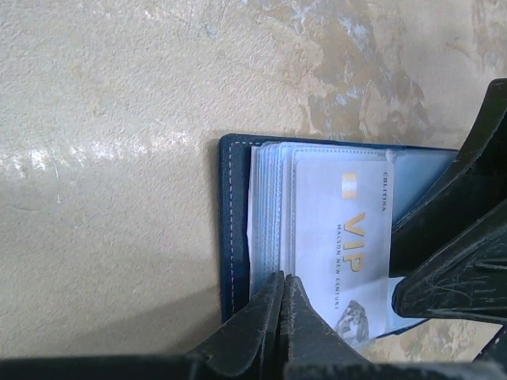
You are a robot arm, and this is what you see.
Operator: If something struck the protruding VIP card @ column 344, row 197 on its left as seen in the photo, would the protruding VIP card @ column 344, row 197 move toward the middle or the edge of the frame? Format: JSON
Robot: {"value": "the edge"}
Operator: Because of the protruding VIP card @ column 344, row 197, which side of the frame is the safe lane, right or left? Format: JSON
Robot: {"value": "left"}
